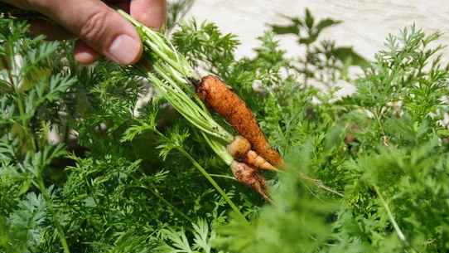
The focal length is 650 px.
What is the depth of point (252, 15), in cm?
52.9
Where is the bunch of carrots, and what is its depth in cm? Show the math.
Pixel: (197, 113)
Edge pixels: (118, 10), (335, 192)
Span in the image = √((335 − 118)² + (192 − 10)²) = 283 px
Actual span ≈ 17.0 cm
Distance from the camera = focal length × actual span / span in the image = 650 × 17.0 / 283 = 39.0 cm
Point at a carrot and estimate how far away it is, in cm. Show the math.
Pixel: (236, 115)
Edge pixels: (201, 78), (283, 166)
Span in the image = √((283 − 201)² + (166 − 78)²) = 120 px
Actual span ≈ 7.2 cm
Distance from the camera = focal length × actual span / span in the image = 650 × 7.2 / 120 = 39.0 cm
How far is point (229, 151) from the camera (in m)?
0.394
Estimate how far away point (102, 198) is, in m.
0.385
